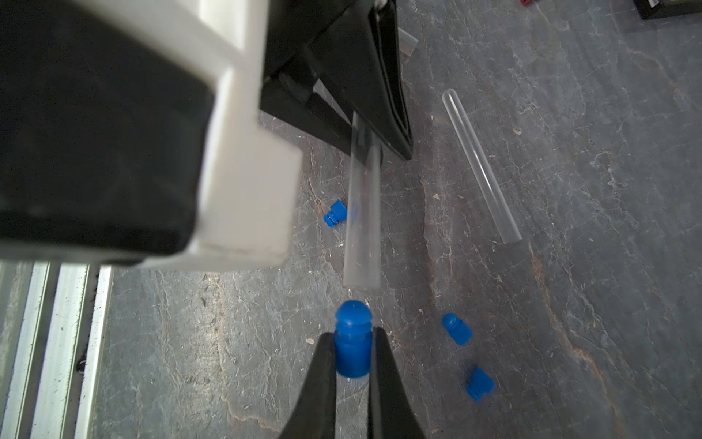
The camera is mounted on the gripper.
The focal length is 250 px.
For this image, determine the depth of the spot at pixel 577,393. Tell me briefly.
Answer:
Roughly 215 millimetres.
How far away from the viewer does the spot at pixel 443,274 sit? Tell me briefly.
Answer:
Approximately 223 millimetres.
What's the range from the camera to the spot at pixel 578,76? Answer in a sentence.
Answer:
It's about 276 millimetres away.
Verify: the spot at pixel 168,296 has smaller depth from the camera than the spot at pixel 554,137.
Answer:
yep
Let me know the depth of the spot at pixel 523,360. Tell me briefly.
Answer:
Close to 216 millimetres.
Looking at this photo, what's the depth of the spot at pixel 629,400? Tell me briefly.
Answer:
About 218 millimetres from the camera.
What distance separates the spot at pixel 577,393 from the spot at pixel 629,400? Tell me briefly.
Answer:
About 49 millimetres apart.
